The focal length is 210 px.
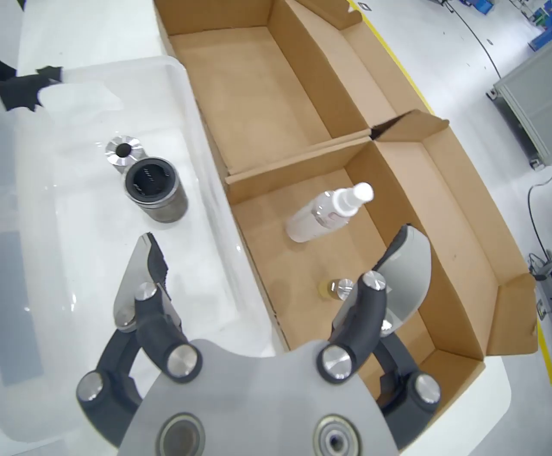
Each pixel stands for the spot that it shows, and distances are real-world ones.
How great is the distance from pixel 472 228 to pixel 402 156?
0.717 ft

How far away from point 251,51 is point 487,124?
7.536 ft

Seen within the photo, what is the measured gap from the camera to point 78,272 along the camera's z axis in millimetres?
223

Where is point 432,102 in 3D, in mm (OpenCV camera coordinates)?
(1249, -873, 1483)

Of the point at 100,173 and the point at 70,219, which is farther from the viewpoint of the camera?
the point at 100,173

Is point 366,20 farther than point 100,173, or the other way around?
point 366,20

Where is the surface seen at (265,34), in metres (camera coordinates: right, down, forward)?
(-0.006, -0.353, 0.386)

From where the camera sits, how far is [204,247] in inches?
10.26

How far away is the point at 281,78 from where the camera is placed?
0.361m

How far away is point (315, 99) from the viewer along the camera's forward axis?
35.0 centimetres

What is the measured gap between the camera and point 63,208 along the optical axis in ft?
0.775

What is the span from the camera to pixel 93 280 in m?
0.224

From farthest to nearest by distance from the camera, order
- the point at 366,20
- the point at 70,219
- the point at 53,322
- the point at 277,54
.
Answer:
the point at 366,20, the point at 277,54, the point at 70,219, the point at 53,322

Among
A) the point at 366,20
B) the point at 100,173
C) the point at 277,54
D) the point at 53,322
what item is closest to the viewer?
the point at 53,322

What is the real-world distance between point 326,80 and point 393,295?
343 mm

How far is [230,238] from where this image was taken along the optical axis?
0.175 meters

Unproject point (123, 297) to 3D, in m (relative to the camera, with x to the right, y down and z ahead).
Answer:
(-0.061, 0.034, 0.085)

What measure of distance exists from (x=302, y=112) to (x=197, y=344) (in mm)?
368

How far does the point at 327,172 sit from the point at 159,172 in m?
0.230

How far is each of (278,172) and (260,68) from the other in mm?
238

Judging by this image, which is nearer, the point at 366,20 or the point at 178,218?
the point at 178,218

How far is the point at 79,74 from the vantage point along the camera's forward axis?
7.38 inches

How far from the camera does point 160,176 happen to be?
218mm
